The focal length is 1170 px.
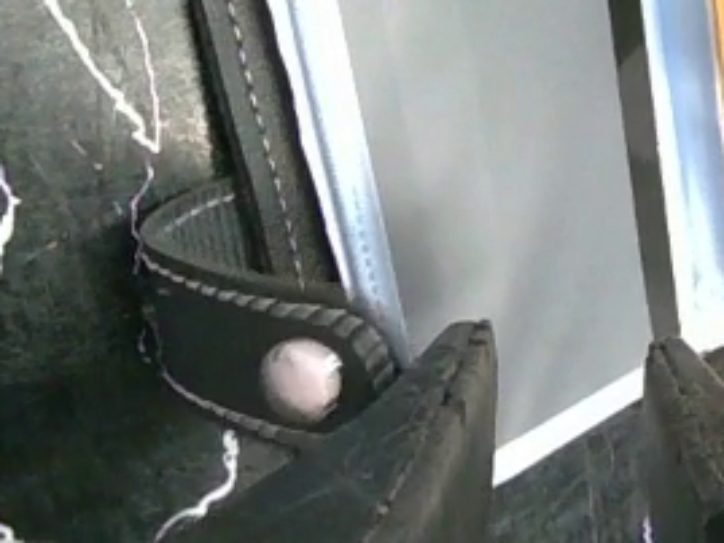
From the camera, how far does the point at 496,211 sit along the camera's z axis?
172 millimetres

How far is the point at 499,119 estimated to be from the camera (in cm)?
16.8

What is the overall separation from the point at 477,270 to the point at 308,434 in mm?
47

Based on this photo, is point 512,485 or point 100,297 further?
point 512,485

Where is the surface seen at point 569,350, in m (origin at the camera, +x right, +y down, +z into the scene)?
(0.034, 0.013, 0.186)

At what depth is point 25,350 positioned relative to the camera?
0.157 m

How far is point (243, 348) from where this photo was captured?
138 mm

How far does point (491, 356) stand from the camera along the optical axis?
14.9cm

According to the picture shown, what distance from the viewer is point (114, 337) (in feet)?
0.532

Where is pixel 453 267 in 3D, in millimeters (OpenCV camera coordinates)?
(14, -1, 171)

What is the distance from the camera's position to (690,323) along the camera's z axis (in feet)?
0.648

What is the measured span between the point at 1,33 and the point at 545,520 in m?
0.121

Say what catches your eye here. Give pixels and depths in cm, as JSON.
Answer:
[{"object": "pale credit card", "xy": [499, 141], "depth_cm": 16.9}]

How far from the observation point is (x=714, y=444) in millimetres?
99

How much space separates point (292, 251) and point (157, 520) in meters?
0.042
